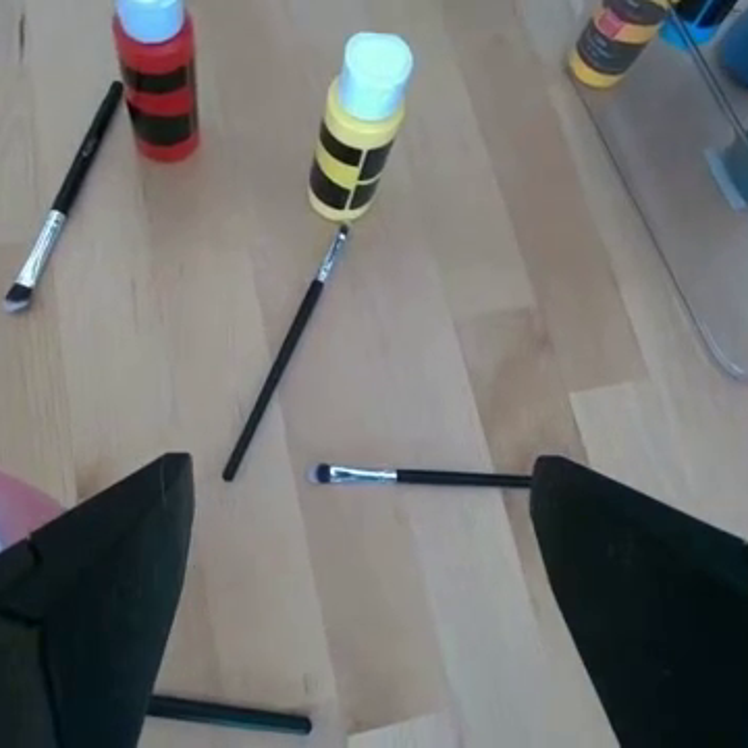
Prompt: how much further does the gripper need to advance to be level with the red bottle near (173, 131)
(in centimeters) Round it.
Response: 25 centimeters

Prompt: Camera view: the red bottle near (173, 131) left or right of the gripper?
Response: left

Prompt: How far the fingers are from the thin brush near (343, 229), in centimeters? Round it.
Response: 25 centimeters

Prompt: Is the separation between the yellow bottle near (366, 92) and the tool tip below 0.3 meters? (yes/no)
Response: yes

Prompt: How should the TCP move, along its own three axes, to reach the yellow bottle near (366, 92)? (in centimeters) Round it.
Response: 1 centimeter right / 6 centimeters up / 19 centimeters forward

